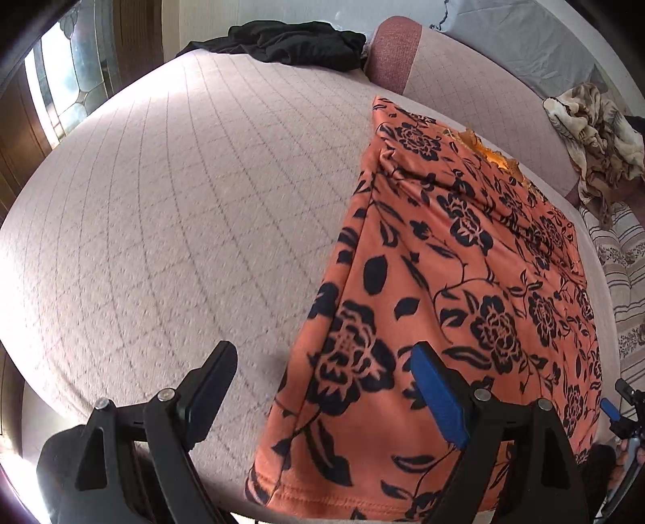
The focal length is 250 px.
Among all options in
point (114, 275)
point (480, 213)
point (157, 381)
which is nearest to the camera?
point (157, 381)

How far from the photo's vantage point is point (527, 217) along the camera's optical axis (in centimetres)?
26.0

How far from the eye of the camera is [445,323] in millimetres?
159

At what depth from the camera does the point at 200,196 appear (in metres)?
0.175

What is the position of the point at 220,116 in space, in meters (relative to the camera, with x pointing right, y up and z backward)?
(-0.127, 0.196, -0.239)

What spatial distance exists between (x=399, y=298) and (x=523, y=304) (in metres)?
0.152

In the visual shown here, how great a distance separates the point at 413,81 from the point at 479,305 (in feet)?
1.737

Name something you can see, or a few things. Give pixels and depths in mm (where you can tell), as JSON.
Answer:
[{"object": "black garment", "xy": [290, 40]}, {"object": "pink quilted sofa seat", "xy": [182, 210], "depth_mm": 165}, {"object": "armrest", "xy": [393, 53]}, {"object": "patterned blanket", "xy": [597, 133]}, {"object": "window", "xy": [65, 85]}]

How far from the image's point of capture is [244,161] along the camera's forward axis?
0.669ft

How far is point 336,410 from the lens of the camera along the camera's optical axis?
12.1cm

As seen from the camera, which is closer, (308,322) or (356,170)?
(308,322)

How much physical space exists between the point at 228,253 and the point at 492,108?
0.656m

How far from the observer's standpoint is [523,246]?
0.236 metres

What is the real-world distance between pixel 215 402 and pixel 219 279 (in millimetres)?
86

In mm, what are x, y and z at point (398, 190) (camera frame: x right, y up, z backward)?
(73, 82, -222)

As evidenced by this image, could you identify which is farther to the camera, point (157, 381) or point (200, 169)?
point (200, 169)

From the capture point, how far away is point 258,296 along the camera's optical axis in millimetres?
147

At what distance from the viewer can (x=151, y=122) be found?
22.1 cm
